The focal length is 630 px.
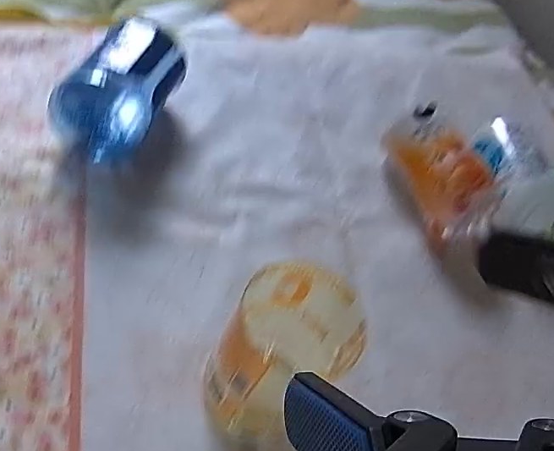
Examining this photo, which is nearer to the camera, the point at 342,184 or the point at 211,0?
the point at 342,184

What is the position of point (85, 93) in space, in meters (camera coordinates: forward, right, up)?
(0.362, -0.113, 0.080)

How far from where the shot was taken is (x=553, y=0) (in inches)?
44.44

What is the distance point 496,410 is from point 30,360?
11.16 inches

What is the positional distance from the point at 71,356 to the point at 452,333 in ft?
0.785

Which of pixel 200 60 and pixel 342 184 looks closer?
pixel 342 184

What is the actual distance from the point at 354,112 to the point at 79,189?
0.766ft

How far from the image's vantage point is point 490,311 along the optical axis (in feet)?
1.379

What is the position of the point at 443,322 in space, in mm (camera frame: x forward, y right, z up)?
(402, 111, -62)

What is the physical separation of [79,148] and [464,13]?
82.7 centimetres

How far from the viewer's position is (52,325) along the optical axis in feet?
1.046

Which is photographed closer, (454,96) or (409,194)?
(409,194)

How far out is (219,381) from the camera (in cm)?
29.8

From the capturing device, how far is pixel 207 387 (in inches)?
12.84

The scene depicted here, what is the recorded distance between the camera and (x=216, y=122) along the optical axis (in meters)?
0.448

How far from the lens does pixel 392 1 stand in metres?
1.001

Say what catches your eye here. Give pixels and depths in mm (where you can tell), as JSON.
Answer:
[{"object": "orange-print clear cup", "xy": [284, 348]}, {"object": "white cloth", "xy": [293, 195], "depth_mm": 426}]

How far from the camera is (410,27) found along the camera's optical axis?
3.094 ft
